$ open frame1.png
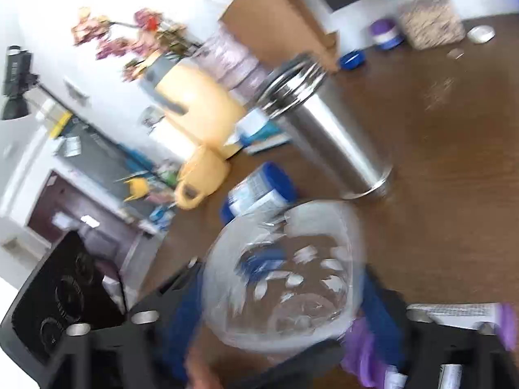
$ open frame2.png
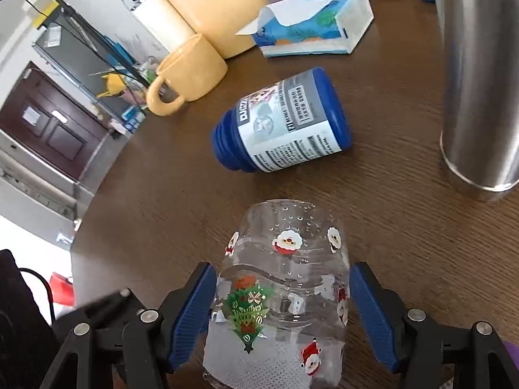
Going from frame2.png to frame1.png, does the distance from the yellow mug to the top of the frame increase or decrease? Increase
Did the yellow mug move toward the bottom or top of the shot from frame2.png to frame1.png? Bottom
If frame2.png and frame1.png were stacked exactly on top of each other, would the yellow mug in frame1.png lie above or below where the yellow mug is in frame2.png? Below
